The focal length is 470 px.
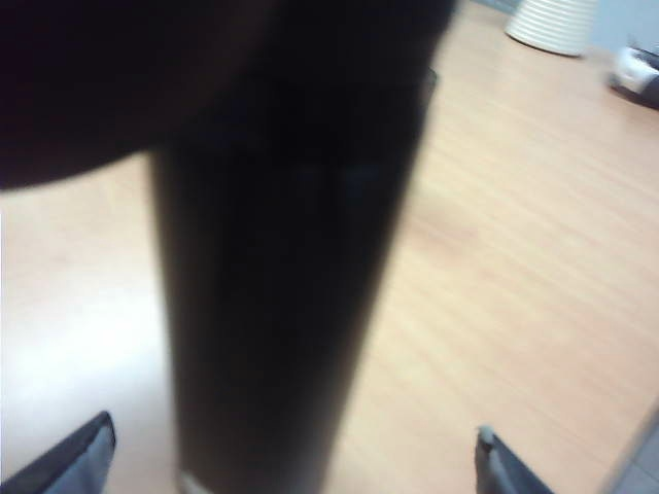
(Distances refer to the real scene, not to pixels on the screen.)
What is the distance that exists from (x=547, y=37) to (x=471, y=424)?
0.920 metres

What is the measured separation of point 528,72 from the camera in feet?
2.622

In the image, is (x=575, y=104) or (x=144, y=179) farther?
(x=575, y=104)

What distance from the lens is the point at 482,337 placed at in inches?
11.21

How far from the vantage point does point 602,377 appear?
0.276m

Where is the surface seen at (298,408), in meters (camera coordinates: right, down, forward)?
(-0.011, 0.044, 0.128)

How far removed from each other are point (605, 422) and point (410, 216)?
0.193 m

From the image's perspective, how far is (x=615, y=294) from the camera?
34.3 cm

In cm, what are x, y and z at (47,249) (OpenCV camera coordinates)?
(-17.1, 0.1, 27.6)

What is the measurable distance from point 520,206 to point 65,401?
37.3cm

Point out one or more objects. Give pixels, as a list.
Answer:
- thermos cup [288,309]

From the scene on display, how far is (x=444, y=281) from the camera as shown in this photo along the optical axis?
12.60 inches

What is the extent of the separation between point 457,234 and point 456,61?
1.675ft

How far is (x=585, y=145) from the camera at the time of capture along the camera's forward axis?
57.4cm

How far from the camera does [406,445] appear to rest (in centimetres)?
22.0

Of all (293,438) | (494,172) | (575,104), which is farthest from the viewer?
(575,104)

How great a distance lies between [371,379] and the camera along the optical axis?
0.245 m

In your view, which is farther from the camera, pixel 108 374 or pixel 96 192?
pixel 96 192
